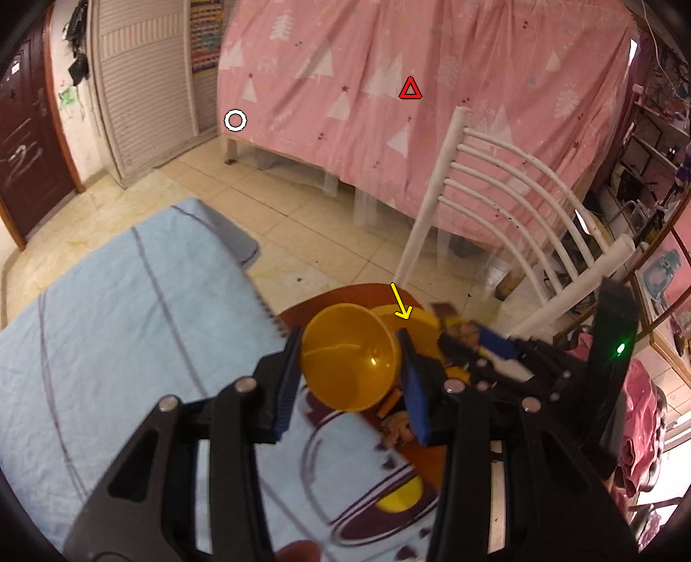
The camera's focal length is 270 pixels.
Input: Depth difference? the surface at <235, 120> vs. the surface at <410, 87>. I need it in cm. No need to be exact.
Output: 47
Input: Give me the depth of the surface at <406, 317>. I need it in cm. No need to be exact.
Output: 34
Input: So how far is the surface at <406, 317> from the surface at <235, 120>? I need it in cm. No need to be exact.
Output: 162
